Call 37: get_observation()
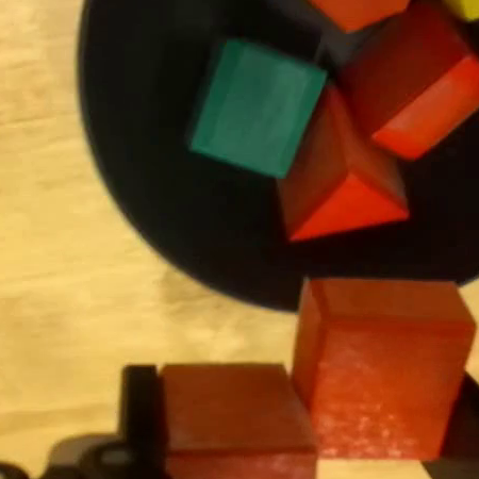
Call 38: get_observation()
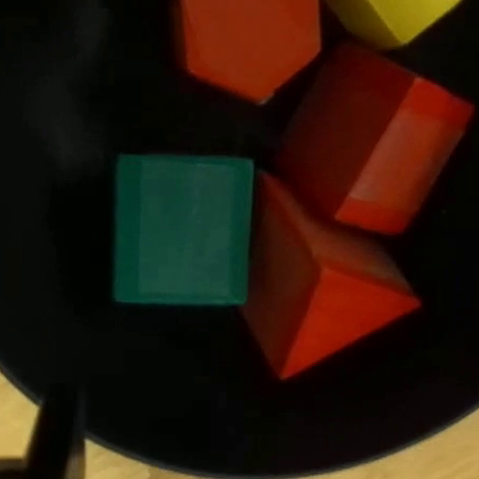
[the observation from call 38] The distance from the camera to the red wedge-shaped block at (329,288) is 202 millimetres.
